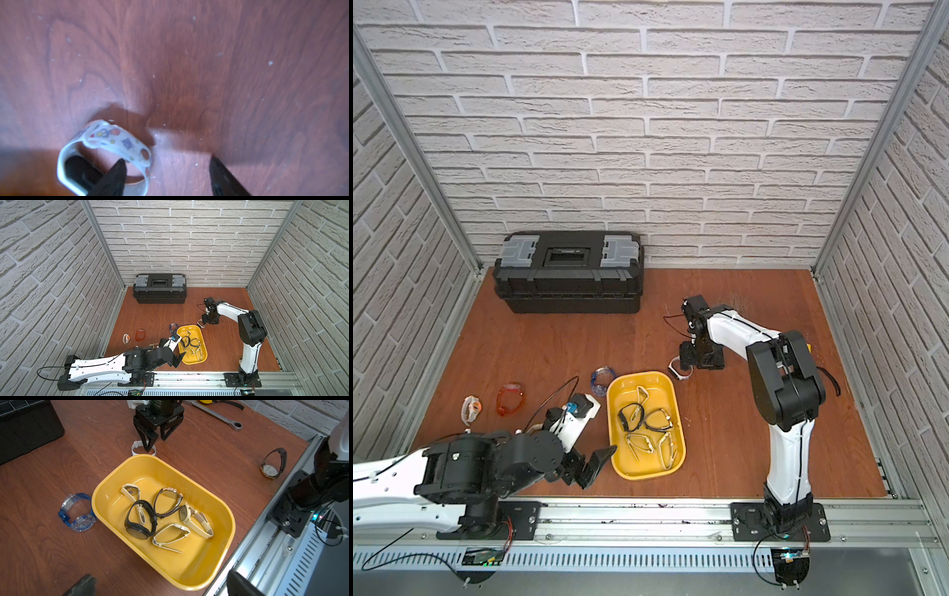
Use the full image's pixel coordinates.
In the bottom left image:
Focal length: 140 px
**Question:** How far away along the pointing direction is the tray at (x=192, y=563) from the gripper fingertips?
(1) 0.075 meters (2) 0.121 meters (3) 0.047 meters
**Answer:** 2

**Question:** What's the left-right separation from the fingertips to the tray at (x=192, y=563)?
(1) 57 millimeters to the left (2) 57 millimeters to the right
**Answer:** 2

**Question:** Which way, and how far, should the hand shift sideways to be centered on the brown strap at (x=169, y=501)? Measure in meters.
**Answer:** 0.014 meters to the right

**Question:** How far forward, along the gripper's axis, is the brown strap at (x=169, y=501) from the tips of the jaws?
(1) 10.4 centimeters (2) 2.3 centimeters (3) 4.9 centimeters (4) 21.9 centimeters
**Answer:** 4

